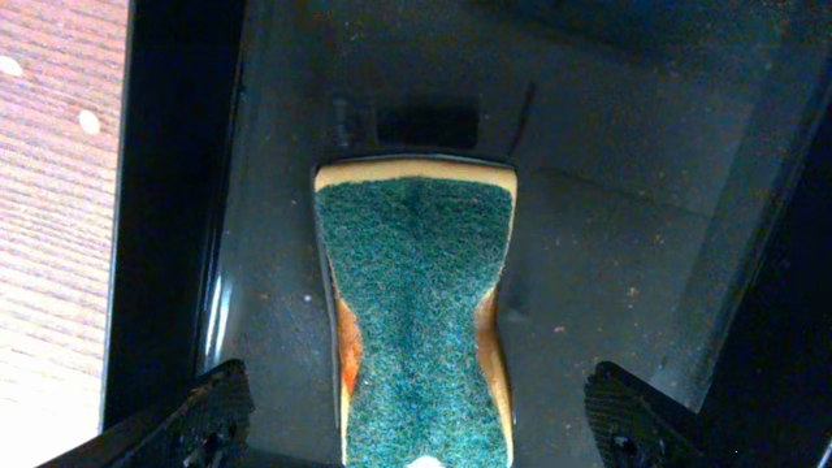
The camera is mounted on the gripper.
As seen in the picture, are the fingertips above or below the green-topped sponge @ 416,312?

In the picture, the fingertips are below the green-topped sponge @ 416,312.

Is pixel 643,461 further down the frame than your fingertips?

Yes.

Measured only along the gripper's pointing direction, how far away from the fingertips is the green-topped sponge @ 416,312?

Looks like 0.9 inches.

